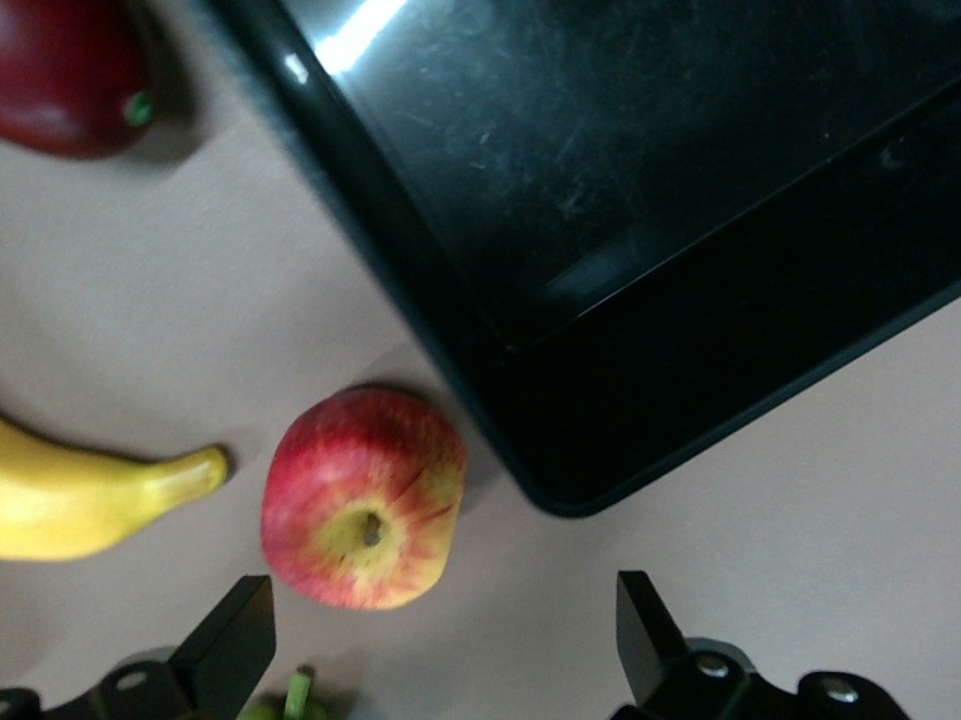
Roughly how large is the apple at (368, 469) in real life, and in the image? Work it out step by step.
Actual span ≈ 7.2 cm
Edge pixels: (337, 607), (387, 389)
Span in pixels = √((387 - 337)² + (607 - 389)²) = 224 px
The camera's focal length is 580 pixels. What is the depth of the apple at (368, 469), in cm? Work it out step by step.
Depth = focal length × actual span / span in pixels = 580 × 7.2 / 224 = 18.6 cm
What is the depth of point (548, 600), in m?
0.265
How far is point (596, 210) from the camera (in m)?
0.211
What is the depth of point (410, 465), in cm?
17.7
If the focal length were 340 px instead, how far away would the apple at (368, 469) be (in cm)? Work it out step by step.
Depth = focal length × actual span / span in pixels = 340 × 7.2 / 224 = 10.9 cm
